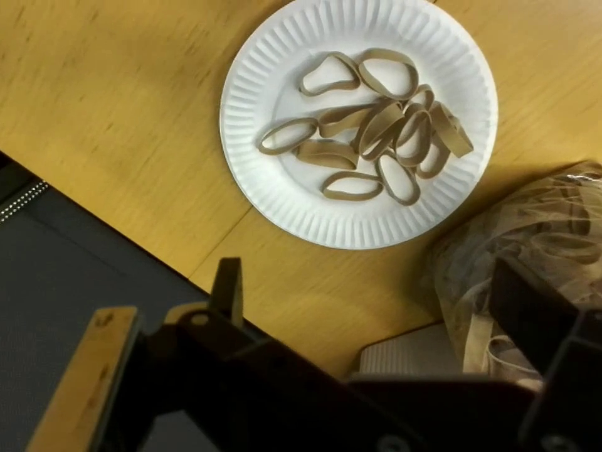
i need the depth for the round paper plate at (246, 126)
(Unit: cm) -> 40.8 cm
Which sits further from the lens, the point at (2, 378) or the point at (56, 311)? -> The point at (56, 311)
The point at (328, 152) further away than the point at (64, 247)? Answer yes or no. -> No
